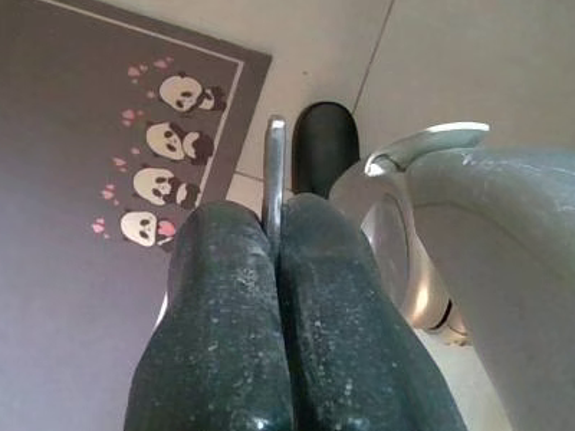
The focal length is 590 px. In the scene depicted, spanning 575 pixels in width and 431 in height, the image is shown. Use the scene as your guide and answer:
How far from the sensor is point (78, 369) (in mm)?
660

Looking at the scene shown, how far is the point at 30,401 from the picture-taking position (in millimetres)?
664

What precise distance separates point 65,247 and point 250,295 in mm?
620

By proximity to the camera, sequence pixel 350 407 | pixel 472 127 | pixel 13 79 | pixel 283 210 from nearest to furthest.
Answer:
1. pixel 350 407
2. pixel 283 210
3. pixel 472 127
4. pixel 13 79

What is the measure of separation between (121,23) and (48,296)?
0.318 m

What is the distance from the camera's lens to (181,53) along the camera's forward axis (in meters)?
0.605

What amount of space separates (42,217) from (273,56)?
0.312m

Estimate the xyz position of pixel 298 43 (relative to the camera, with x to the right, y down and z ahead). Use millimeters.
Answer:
(11, -182, 615)

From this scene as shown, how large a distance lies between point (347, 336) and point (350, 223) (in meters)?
0.026

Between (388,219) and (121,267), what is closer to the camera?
(388,219)

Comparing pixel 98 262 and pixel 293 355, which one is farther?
pixel 98 262

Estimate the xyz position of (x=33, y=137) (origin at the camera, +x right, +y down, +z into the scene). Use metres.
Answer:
(-0.278, -0.086, 0.607)

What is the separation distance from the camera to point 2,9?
1.900 ft

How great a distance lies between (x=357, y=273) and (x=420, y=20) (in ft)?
1.977

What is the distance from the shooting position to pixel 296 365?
0.061 m

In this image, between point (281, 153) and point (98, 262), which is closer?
point (281, 153)

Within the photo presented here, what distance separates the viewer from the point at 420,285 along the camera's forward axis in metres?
0.271

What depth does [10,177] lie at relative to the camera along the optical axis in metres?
0.613

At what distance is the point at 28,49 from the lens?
0.589 metres

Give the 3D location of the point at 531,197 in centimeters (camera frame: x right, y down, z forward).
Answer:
(7.2, -0.5, 18.0)

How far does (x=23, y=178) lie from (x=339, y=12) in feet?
1.275

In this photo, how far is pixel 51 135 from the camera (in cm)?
60.8

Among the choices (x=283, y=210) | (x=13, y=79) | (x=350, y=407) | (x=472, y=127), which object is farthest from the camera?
(x=13, y=79)
